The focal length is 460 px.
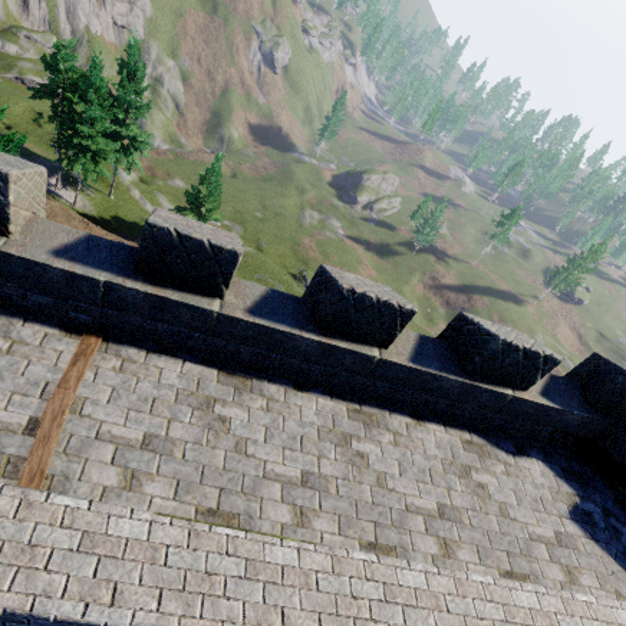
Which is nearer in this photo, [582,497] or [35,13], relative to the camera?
[582,497]

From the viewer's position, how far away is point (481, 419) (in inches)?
347

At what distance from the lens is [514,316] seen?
79.3 m

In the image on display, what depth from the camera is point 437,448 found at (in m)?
8.07

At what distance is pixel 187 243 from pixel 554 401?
7.13 meters

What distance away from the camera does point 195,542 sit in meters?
4.22

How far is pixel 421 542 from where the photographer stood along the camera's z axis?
6.57 meters

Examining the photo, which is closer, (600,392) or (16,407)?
(16,407)

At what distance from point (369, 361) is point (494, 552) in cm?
341

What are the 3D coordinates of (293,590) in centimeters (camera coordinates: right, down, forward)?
(-20, 270, 430)

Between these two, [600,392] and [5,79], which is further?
[5,79]

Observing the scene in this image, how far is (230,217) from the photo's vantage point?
63.4 meters

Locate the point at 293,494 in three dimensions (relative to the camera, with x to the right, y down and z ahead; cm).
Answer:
(-28, 252, 620)

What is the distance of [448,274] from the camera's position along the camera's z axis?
8086 cm

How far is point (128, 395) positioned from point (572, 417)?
786 cm

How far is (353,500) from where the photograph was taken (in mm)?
6564

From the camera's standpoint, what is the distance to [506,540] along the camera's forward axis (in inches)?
286

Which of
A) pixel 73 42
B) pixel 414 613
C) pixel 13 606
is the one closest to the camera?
pixel 13 606

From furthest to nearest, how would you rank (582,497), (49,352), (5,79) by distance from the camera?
(5,79)
(582,497)
(49,352)

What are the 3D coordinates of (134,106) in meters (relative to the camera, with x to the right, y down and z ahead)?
(-15.74, -17.89, 39.98)

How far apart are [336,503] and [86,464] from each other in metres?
3.38

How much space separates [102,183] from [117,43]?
3690 centimetres

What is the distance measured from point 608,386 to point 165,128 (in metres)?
77.9
